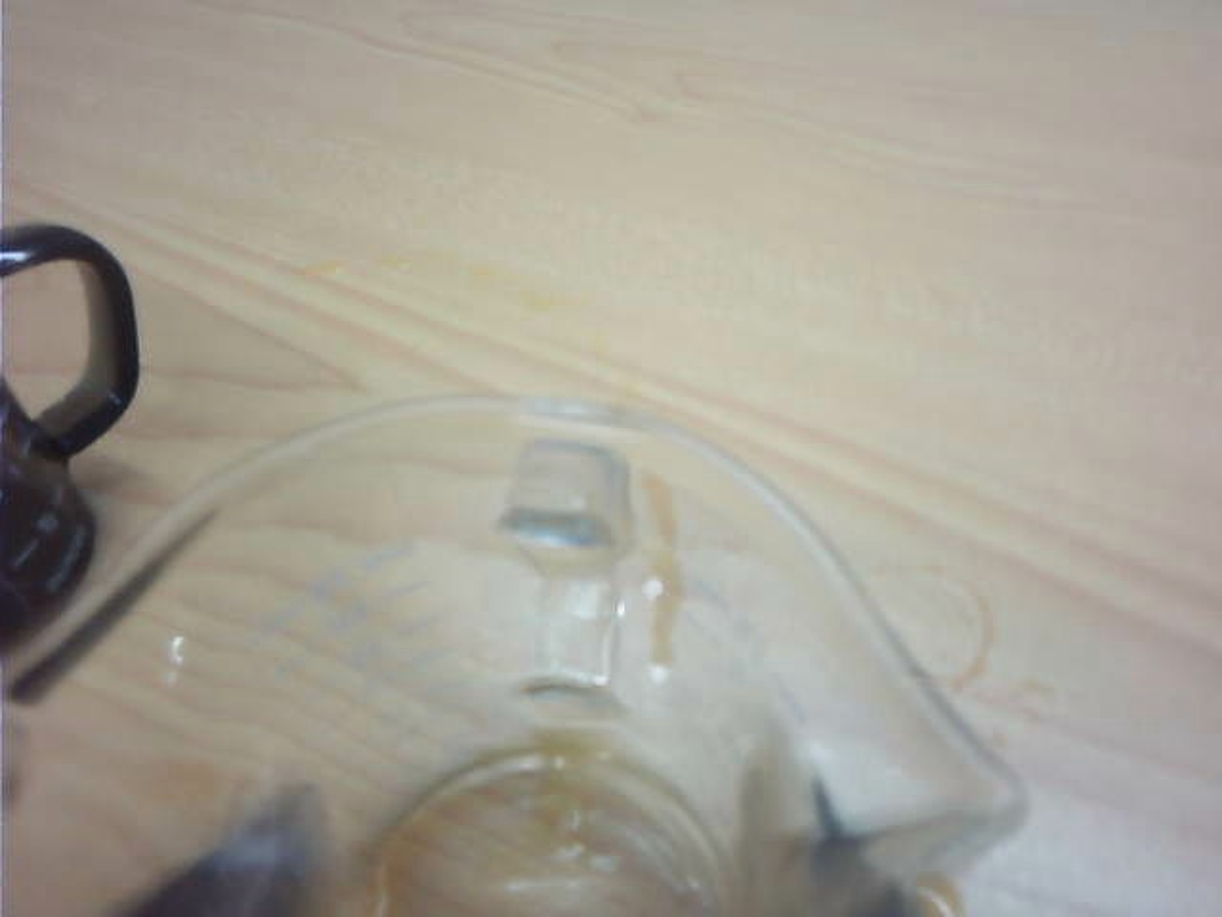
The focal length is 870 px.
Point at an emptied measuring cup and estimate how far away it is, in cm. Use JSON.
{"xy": [566, 669], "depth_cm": 12.8}
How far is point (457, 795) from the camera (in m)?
0.116
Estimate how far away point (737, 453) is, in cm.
15.9
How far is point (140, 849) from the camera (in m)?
0.111
